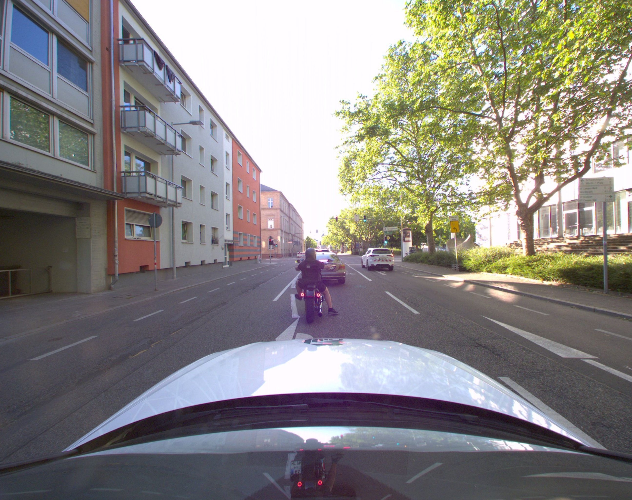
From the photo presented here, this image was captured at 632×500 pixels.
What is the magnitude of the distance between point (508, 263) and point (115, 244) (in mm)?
17372

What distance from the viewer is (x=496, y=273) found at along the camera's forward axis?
1204 cm

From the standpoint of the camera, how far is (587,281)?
7.94 m

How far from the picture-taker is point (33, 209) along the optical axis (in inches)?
297

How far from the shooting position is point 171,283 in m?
11.6

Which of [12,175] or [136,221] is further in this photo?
[136,221]

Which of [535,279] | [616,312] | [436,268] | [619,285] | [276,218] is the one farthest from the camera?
[276,218]

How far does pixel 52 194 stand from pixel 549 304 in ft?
50.5

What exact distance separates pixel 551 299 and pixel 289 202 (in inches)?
2202

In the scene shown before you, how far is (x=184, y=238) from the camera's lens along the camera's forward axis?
15.2 metres

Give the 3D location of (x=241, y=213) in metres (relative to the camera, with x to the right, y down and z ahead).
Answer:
(-8.26, -3.60, 24.91)

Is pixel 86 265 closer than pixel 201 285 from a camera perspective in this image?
Yes

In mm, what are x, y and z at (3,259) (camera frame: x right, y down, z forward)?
(-12205, 409, 9101)

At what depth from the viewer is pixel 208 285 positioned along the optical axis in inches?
447

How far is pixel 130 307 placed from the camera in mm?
7153

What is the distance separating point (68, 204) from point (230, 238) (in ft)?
43.2

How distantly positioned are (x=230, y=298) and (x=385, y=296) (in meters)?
5.20

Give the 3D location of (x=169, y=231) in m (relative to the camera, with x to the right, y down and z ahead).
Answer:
(-8.38, -0.91, 13.11)

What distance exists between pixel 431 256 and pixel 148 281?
19332mm

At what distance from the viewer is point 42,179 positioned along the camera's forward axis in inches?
259

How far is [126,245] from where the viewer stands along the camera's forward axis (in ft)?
33.6

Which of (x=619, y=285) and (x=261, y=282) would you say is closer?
(x=619, y=285)

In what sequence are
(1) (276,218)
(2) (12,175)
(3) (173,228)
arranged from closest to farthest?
(2) (12,175) → (3) (173,228) → (1) (276,218)
